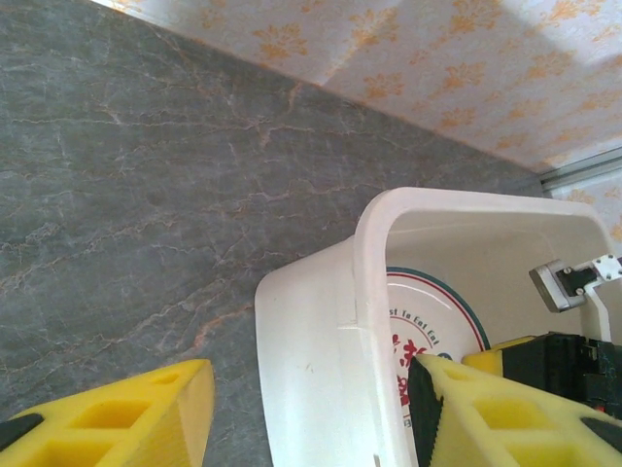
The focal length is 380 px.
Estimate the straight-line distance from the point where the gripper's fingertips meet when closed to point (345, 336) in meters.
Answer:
0.120

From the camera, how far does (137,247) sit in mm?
297

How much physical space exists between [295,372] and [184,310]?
4.09 inches

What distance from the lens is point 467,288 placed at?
473 mm

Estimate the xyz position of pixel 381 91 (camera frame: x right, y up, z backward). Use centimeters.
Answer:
(9.2, 17.5, -46.9)

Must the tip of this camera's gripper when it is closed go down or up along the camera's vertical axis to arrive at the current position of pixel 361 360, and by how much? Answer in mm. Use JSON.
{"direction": "down", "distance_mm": 29}

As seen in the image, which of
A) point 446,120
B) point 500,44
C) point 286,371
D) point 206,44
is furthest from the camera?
point 446,120

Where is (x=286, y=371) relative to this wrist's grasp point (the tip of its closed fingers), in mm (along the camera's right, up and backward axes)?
(-16, -67, -191)

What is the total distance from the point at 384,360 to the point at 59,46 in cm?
33.2

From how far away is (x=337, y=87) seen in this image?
0.454 metres

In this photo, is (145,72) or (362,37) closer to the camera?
(145,72)

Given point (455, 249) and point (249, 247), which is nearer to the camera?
point (249, 247)

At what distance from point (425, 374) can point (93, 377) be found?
261 millimetres

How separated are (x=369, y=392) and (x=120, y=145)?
26.5 cm

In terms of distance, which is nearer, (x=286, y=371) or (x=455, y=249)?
(x=286, y=371)

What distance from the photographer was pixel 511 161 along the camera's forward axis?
2.219ft

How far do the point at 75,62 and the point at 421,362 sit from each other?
13.53 inches

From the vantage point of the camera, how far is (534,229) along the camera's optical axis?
14.39 inches

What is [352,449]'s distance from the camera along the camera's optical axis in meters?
0.210

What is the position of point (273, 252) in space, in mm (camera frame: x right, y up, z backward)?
(-31, -17, -364)

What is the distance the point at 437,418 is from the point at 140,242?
276 mm

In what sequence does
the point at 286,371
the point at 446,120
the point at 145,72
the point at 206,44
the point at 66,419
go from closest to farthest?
the point at 66,419 < the point at 286,371 < the point at 145,72 < the point at 206,44 < the point at 446,120

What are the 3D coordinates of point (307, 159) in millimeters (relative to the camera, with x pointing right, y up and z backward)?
(1, 81, -414)

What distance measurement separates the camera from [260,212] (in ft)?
1.202

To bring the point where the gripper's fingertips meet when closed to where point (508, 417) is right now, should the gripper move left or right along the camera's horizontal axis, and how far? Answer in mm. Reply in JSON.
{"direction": "right", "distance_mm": 37}

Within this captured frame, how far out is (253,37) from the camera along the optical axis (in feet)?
1.218

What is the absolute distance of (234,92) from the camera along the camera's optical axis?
0.380m
